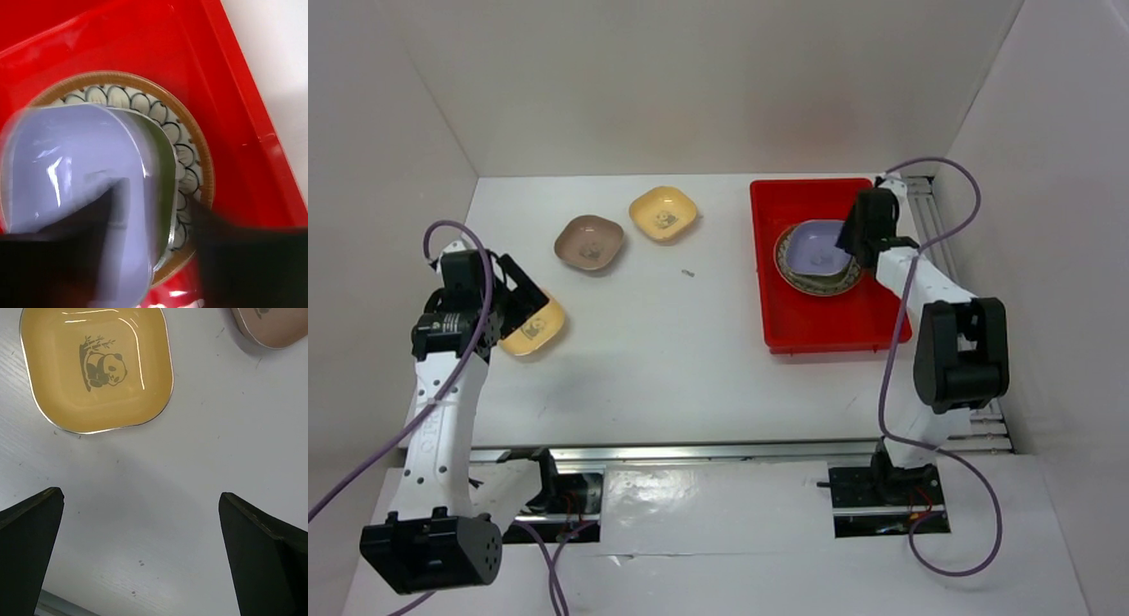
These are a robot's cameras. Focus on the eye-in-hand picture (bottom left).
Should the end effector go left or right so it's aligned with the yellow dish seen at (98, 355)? left
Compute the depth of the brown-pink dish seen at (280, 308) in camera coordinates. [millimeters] about 366 millimetres
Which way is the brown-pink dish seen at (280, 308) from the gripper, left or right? right
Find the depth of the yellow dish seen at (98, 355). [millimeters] about 313 millimetres
